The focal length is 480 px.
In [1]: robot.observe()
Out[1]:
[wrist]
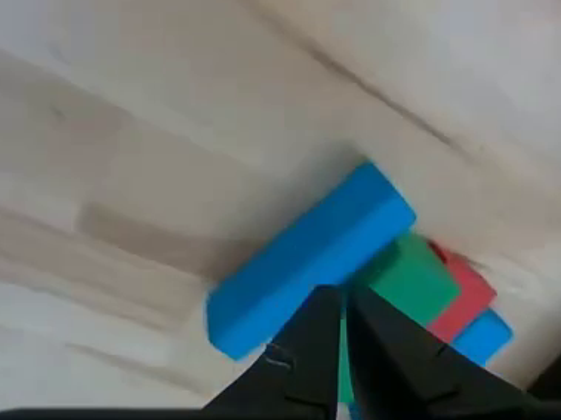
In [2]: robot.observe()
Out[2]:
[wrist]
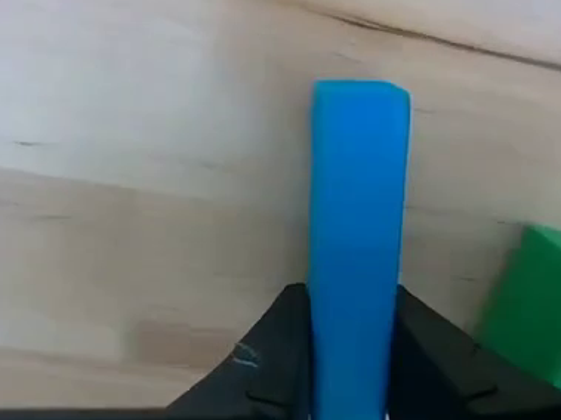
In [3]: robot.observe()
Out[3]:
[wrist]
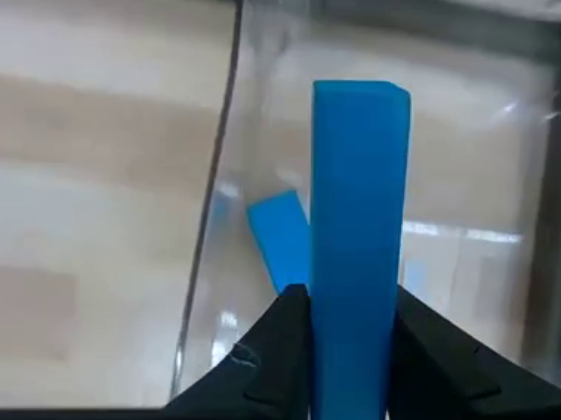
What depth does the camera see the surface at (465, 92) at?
Close to 24.6 centimeters.
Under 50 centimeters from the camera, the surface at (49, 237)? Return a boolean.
true
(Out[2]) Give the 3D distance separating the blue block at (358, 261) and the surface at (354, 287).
0.5 centimeters
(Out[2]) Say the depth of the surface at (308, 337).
About 8.3 centimeters from the camera.
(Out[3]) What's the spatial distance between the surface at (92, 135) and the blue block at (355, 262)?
About 19.1 centimeters, straight-line.
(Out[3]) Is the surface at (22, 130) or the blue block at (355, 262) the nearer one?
That would be the blue block at (355, 262).
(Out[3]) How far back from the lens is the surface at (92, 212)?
Its depth is about 23.3 centimeters.
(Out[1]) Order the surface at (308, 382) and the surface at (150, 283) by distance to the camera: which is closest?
The surface at (308, 382) is closer to the camera.
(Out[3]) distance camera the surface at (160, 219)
Looks like 23.5 centimeters.
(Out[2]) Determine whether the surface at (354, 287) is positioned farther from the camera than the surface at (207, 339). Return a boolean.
false
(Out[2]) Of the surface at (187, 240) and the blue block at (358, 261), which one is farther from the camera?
The surface at (187, 240) sits farther back.
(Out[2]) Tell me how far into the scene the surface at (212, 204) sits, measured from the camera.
Depth: 10.7 centimeters.
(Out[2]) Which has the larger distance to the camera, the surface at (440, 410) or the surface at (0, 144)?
It's the surface at (0, 144).
